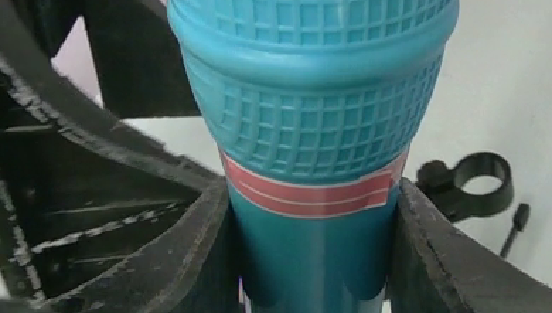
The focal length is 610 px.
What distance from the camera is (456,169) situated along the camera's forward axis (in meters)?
0.308

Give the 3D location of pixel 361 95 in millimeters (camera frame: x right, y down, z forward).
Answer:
(12, -9, 85)

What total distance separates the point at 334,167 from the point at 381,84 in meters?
0.017

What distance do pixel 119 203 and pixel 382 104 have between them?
0.411 feet

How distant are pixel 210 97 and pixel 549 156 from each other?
48.4cm

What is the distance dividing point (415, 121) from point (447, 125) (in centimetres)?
50.4

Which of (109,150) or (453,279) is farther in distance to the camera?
(109,150)

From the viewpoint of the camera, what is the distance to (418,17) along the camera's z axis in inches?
3.14

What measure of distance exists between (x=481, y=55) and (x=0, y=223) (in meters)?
0.535

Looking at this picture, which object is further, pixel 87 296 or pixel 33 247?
pixel 33 247

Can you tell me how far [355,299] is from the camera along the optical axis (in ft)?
0.404

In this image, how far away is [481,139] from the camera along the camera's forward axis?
55.3 cm

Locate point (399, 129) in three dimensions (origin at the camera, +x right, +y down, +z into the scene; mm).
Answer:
(20, -4, 95)

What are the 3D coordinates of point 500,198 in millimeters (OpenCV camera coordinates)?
(111, 21, 296)

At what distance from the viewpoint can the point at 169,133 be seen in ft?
2.557

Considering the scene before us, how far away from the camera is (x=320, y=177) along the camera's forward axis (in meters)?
0.097

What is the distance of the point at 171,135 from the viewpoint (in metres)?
0.777

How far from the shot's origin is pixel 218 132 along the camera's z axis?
3.90 inches

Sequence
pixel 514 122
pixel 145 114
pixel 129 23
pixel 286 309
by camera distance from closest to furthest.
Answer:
pixel 286 309, pixel 129 23, pixel 145 114, pixel 514 122

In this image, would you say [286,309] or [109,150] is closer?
[286,309]

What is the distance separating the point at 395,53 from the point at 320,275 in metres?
0.050

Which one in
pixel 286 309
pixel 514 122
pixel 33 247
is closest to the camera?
pixel 286 309

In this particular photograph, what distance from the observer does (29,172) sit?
0.184 meters
